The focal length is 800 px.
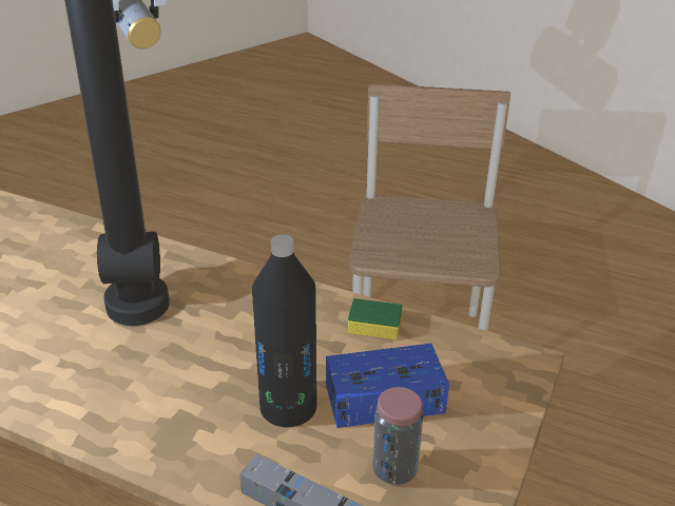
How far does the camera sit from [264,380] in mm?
1157

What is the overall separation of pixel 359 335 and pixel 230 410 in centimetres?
26.7

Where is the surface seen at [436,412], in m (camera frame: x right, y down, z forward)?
(0.149, 0.242, 1.218)

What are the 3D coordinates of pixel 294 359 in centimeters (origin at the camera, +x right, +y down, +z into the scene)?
(-6.0, 15.0, 111.9)

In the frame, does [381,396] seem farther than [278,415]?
No

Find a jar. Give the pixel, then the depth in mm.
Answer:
(398,435), 1050 mm

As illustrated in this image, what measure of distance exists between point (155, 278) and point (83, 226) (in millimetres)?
372

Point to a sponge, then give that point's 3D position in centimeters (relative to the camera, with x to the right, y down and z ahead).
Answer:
(374, 318), at (6.3, 11.1, 134.7)

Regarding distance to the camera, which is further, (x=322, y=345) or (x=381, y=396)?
(x=322, y=345)

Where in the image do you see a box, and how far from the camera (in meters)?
[380, 373], 1.202 meters

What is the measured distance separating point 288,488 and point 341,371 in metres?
0.212

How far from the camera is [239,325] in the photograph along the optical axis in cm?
138.4

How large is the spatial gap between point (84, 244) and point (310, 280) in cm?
67.8

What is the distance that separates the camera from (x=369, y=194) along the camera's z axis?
2.616m

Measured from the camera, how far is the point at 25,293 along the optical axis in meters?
1.448

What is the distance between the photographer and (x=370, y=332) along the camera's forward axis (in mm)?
1356

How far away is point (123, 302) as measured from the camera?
137.6 cm

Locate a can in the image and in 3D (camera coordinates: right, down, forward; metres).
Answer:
(138,23), at (-0.372, -0.430, 1.485)

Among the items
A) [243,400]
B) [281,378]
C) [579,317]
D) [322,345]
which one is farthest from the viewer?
[579,317]

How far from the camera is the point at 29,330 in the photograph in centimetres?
136.6

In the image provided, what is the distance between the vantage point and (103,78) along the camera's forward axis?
115.9cm
